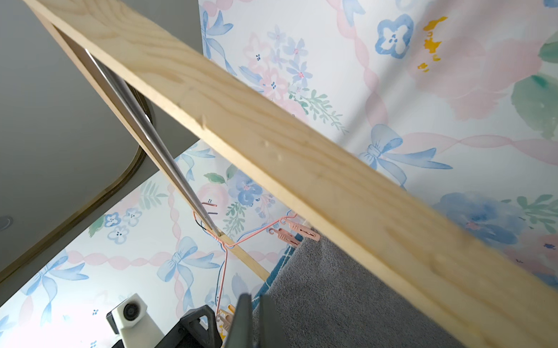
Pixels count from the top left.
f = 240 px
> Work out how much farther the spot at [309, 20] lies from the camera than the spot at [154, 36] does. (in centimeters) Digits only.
36.9
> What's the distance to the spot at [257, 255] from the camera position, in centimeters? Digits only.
80.9
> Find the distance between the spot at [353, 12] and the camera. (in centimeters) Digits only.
40.7
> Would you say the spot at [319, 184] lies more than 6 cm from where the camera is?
yes
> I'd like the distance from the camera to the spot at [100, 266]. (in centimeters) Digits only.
68.7
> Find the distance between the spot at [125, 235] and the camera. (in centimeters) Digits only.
74.5
